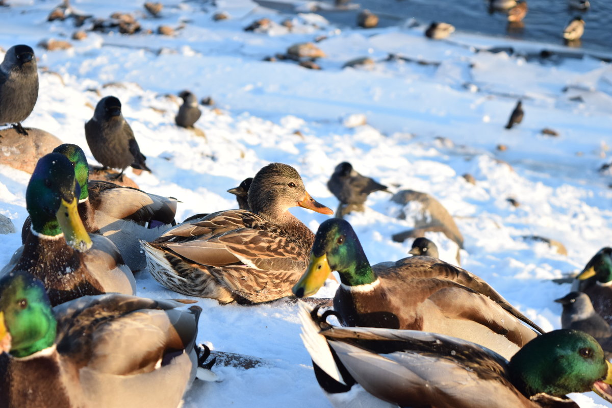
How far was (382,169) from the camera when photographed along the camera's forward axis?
8.84 metres

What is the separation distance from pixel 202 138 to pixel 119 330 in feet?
20.5

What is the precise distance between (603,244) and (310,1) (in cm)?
1429

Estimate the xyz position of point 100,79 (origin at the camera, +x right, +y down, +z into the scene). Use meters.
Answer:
(-3.76, -2.27, 11.03)

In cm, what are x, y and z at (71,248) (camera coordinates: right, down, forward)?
(-99, 19, 255)

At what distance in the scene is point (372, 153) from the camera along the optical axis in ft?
30.5

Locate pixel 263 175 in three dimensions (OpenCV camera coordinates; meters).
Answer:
(-0.28, -0.19, 4.03)

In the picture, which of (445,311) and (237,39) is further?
(237,39)

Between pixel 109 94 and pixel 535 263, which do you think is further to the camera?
pixel 109 94

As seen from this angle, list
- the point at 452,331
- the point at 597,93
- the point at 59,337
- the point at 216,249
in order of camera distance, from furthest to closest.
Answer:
1. the point at 597,93
2. the point at 216,249
3. the point at 452,331
4. the point at 59,337

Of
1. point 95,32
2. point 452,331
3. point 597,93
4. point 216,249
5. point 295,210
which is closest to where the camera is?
point 452,331

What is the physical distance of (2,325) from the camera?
1.78m

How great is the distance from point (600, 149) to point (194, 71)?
7694mm

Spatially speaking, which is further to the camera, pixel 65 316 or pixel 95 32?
pixel 95 32

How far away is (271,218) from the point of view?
404 cm

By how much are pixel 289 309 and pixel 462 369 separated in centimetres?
165

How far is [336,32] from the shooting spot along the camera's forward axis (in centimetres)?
1608

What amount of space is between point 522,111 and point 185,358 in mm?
9652

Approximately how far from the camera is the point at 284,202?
4.03 meters

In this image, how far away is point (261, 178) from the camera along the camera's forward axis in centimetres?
404

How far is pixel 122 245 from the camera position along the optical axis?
3.52m

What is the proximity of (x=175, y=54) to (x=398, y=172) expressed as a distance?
6596 millimetres

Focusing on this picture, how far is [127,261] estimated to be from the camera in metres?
3.57
